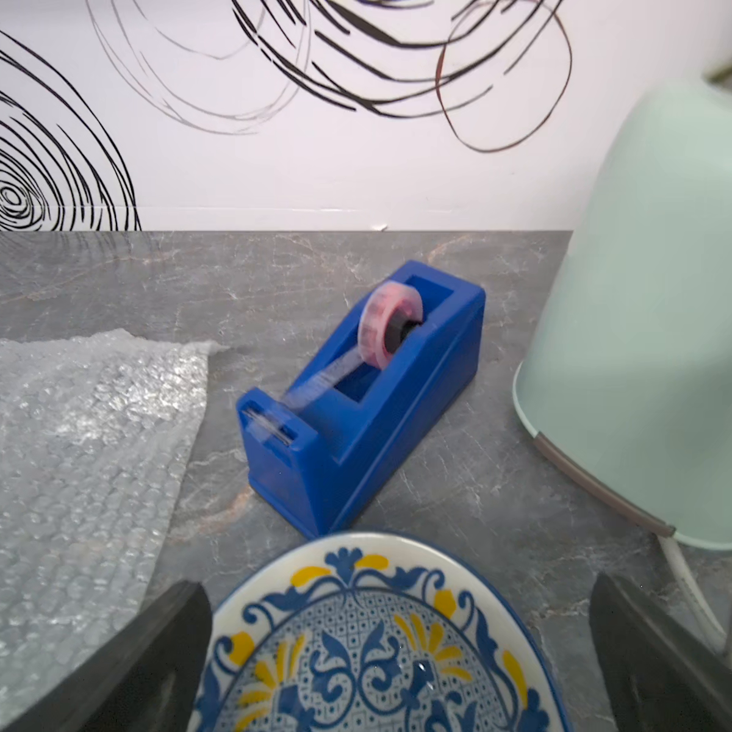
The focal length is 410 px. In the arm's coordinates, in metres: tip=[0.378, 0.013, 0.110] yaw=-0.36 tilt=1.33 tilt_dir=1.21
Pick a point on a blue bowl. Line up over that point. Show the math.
Blue bowl: at (376, 633)
Going straight down, the gripper lands at: (406, 688)
Offset right in the image ≈ -0.011 m
Offset up in the image ≈ 0.015 m
Image right, in the arm's axes = (cos(yaw), sin(yaw)) = (cos(-0.36), sin(-0.36)) = (0.936, -0.352)
Image up, in the arm's axes = (-sin(yaw), cos(yaw)) = (0.352, 0.936)
Move = offset right × image right + offset up × image up = -0.011 × (0.936, -0.352) + 0.015 × (0.352, 0.936) = (-0.005, 0.018) m
Goal = tip + move = (0.378, 0.013) + (-0.005, 0.018) = (0.373, 0.031) m
Distance to move = √((-0.005)² + 0.018²) = 0.019 m
Already lined up (within 0.02 m)? 0.019 < 0.02, so yes
